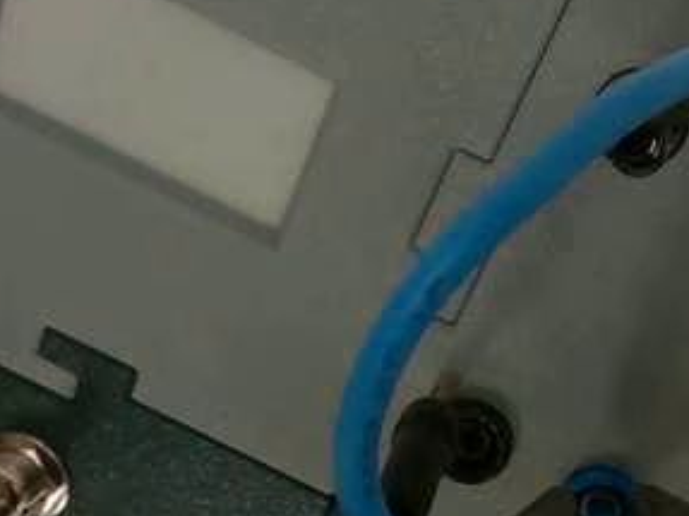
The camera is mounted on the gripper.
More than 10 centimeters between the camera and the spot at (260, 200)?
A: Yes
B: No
A

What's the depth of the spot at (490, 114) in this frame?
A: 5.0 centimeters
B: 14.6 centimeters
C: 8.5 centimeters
B

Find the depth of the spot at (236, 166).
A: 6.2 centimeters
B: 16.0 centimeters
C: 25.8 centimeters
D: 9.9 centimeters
B

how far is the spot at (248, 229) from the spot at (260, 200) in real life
0.5 centimeters.

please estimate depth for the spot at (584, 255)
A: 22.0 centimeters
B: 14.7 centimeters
B

